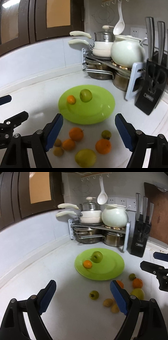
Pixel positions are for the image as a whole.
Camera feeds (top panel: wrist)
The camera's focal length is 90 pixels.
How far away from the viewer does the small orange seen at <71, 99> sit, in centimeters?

about 32.8cm

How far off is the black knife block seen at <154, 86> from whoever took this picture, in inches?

about 8.7in

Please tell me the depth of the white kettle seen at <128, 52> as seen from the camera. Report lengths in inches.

about 10.8in

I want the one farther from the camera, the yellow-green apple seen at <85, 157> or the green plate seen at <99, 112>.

the green plate

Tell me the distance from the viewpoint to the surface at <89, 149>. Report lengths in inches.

about 6.1in

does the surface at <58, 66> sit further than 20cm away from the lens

yes

